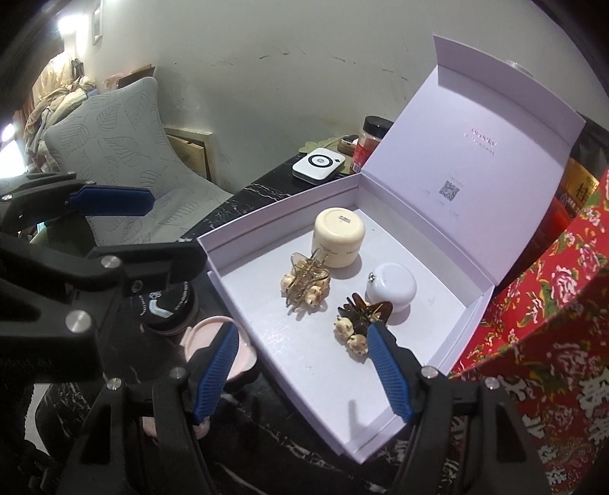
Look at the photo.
Operator: am i right that pixel (371, 313) is further from camera than pixel (144, 204)
Write 1 for yes and 0 for no.
Robot: 1
Operator: Estimate the distance that separates pixel (427, 158) and pixel (283, 307).
Robot: Around 238 mm
Operator: How far does pixel (266, 83) lie from the point of view of this shot?
Robot: Around 458 mm
Operator: Given pixel (223, 165) and pixel (427, 158), return the one farther from the camera.
Robot: Pixel (223, 165)
